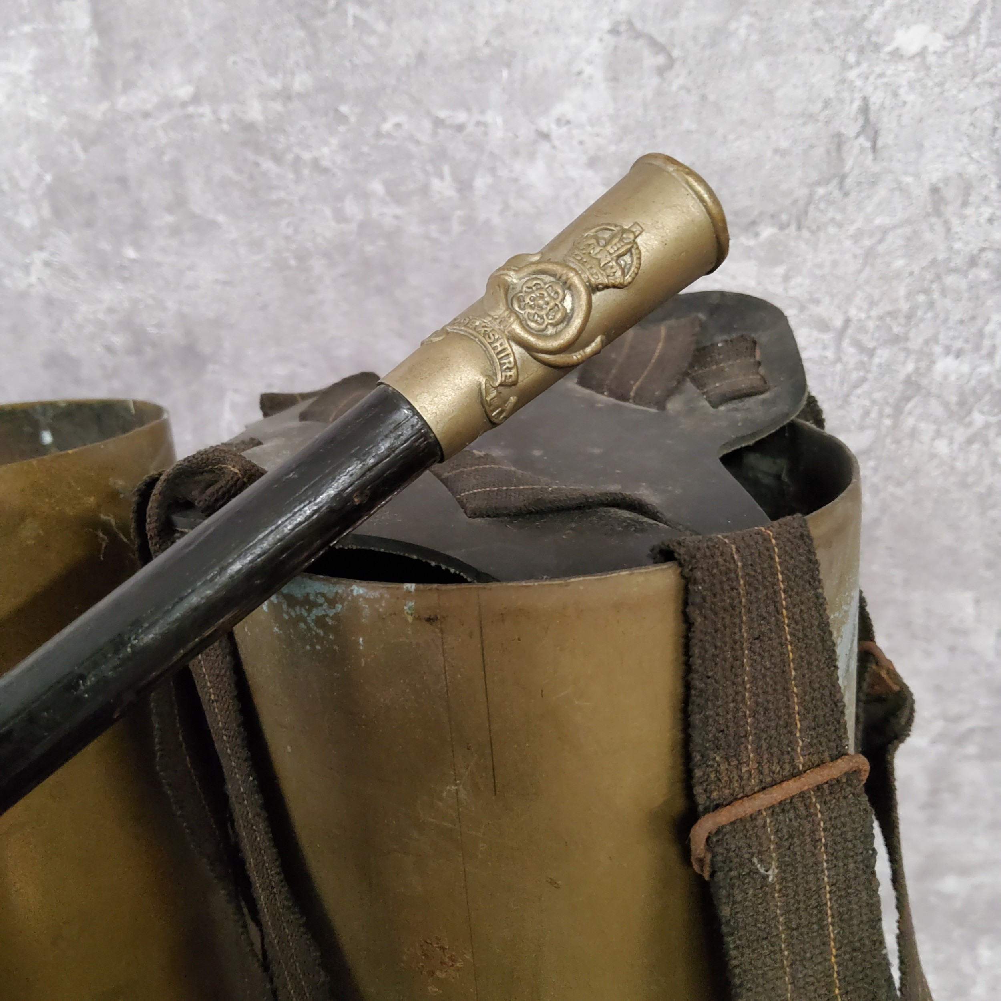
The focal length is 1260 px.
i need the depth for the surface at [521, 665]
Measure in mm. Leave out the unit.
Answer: 213
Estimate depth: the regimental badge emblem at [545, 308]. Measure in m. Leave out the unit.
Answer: 0.217
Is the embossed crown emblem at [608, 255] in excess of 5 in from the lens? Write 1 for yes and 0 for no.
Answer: 1
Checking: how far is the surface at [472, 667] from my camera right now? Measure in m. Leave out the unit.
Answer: 0.214
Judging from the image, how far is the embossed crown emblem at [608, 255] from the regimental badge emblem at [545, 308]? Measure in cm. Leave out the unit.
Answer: 1.4
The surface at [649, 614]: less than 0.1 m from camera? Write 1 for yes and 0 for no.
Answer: 0
